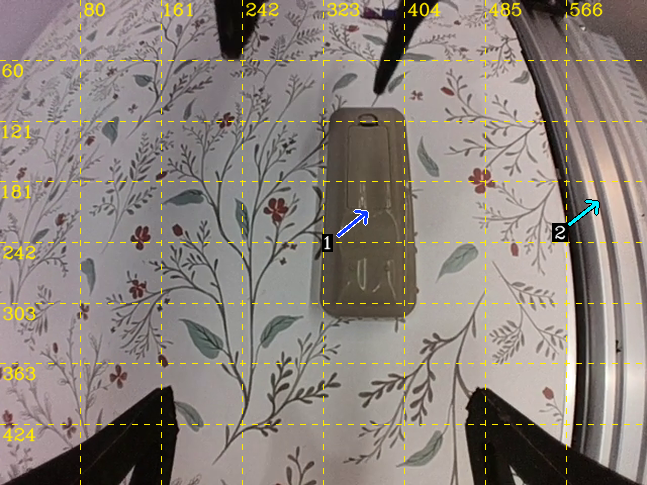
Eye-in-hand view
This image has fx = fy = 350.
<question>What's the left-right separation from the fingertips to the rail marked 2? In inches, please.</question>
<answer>7.6 inches right.</answer>
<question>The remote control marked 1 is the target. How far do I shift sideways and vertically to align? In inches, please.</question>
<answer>0.9 inches right and 0.9 inches up.</answer>
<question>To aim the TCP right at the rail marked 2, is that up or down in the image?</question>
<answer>Up.</answer>
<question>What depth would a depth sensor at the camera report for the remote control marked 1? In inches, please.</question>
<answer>7.0 inches.</answer>
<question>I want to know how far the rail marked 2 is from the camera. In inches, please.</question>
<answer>7.4 inches.</answer>
